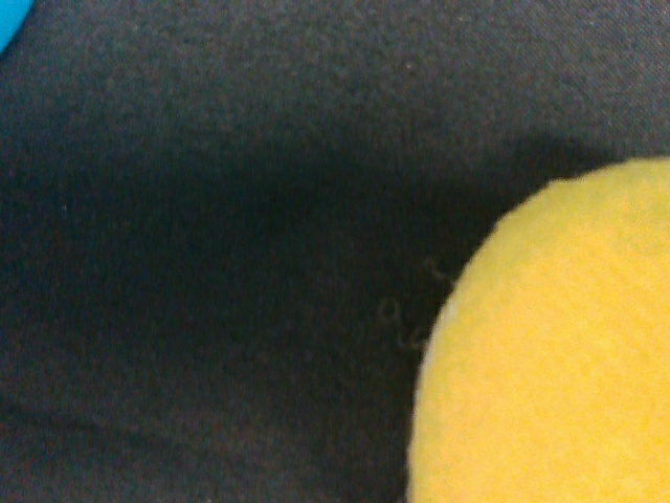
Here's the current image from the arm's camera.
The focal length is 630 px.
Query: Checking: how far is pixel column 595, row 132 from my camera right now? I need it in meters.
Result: 0.107 m
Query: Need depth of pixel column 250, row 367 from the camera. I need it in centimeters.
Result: 10.9 cm
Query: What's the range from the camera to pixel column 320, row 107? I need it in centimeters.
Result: 10.8 cm
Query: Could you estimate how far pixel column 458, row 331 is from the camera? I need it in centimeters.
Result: 7.3 cm
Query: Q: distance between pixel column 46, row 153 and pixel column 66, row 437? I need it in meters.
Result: 0.048 m
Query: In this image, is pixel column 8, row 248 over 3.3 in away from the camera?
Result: yes
